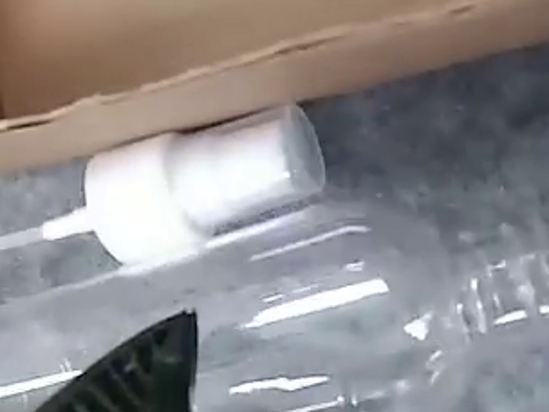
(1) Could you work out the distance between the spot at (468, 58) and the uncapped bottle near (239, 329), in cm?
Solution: It comes to 6.8 cm.
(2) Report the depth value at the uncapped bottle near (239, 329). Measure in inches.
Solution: 6.3 in.
